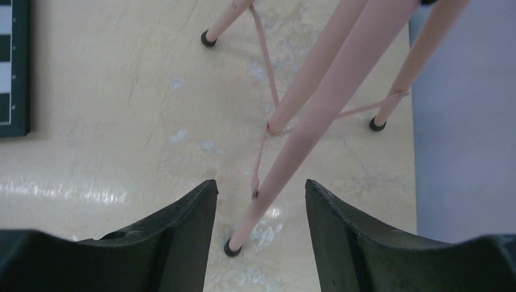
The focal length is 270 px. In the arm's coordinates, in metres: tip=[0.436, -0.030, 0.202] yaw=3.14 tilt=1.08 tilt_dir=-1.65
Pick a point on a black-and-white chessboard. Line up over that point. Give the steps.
Black-and-white chessboard: pixel (15, 24)
Spot straight below the gripper: (251, 202)
Gap right in the picture ≈ -0.266 m
Gap up in the picture ≈ 0.208 m
Picture right, in the arm's axes = (cos(yaw), sin(yaw)) = (cos(3.14), sin(3.14)) = (-1.000, 0.002)
Picture up, in the arm's axes = (-sin(yaw), cos(yaw)) = (-0.002, -1.000)
Move = gap right × picture right + gap up × picture up = -0.266 × (-1.000, 0.002) + 0.208 × (-0.002, -1.000) = (0.266, -0.209) m
Goal = tip + move = (0.436, -0.030) + (0.266, -0.209) = (0.702, -0.239) m
Distance to move = √(0.266² + (-0.209)²) = 0.338 m
Lined up before moving (within 0.02 m)? 0.338 ≥ 0.02, so no
